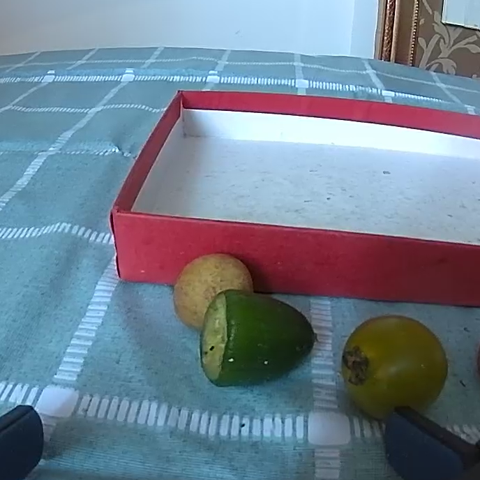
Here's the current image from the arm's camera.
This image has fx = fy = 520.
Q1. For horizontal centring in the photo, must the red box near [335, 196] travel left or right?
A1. left

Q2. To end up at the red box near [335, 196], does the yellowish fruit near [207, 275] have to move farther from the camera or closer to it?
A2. farther

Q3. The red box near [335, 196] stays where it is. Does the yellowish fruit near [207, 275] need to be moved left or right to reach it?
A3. right

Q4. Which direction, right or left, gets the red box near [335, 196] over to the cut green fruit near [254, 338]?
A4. left

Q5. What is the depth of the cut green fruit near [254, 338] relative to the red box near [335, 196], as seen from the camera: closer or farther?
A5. closer

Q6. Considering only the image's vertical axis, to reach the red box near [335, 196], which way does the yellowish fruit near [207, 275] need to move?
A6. up

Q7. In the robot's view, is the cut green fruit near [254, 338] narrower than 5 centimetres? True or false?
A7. true

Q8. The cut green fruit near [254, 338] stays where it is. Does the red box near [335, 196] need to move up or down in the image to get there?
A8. down

